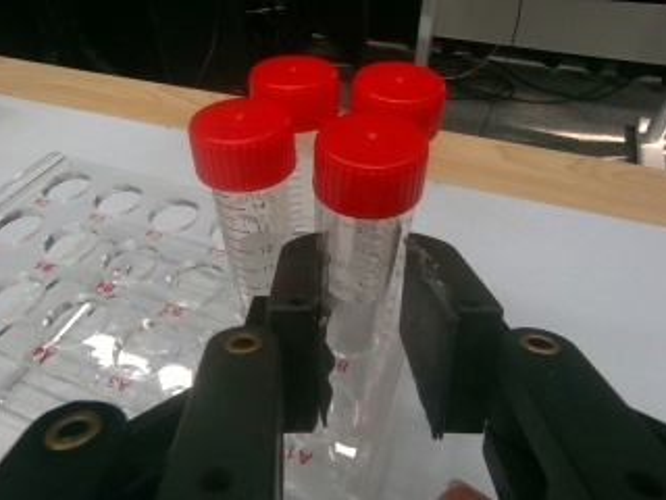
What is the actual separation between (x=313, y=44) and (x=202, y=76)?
2.326ft

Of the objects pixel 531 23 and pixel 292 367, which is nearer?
pixel 292 367

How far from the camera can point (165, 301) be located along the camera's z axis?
0.428ft

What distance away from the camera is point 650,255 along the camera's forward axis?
0.238 m

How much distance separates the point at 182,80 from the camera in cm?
149.3

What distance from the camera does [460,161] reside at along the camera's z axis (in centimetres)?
33.6

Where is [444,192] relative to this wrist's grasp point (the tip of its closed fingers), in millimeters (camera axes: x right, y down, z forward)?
(62, -41, 164)

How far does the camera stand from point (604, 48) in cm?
133.0

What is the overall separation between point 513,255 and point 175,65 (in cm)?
149.1

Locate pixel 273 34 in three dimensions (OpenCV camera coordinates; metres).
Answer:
(-0.225, -0.813, 1.695)

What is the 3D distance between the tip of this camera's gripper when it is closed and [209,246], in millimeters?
56

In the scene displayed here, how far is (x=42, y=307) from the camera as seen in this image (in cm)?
12.9

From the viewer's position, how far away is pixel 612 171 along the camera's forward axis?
0.327 meters

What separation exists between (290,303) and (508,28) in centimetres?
158.1

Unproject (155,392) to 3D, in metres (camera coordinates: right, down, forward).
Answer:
(-0.044, 0.035, 0.111)

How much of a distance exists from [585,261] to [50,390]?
25.7cm

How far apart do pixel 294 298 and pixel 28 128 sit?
36.0cm

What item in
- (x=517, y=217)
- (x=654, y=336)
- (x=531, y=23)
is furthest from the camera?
(x=531, y=23)

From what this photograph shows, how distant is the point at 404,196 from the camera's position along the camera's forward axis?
70mm

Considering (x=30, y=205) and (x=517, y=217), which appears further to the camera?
(x=517, y=217)

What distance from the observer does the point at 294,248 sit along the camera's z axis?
8.8 cm

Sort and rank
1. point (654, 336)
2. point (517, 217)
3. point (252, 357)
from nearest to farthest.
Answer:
1. point (252, 357)
2. point (654, 336)
3. point (517, 217)

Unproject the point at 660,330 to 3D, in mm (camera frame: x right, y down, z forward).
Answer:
(146, 36, 204)

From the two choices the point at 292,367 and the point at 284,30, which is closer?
the point at 292,367

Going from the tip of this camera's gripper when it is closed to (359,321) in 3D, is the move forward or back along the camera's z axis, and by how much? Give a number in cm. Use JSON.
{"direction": "back", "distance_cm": 2.2}

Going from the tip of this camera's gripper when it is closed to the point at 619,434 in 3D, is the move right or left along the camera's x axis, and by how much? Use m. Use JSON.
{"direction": "right", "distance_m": 0.027}

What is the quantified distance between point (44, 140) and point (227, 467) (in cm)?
35.5
